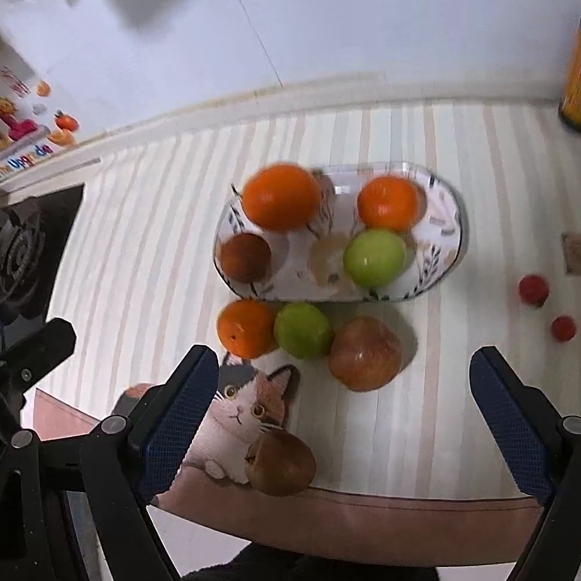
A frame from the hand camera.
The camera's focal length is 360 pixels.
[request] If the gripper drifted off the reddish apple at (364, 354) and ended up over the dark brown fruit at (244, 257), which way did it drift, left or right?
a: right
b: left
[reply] b
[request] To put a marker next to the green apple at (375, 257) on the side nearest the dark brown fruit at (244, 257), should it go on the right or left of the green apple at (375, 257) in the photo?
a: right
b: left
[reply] b
